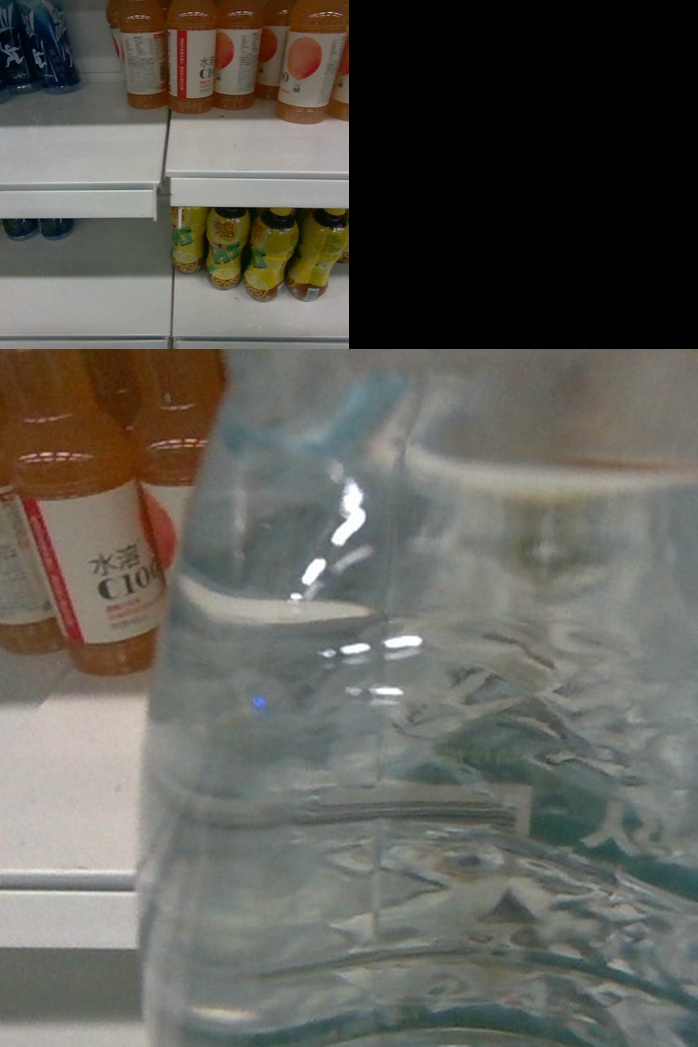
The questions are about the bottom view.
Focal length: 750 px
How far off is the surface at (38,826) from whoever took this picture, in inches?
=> about 13.8 inches
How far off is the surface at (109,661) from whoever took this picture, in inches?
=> about 17.6 inches
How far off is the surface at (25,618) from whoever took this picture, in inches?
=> about 19.0 inches
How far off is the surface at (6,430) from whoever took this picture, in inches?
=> about 15.8 inches
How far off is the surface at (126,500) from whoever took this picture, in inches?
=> about 16.1 inches
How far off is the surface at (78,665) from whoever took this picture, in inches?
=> about 18.1 inches
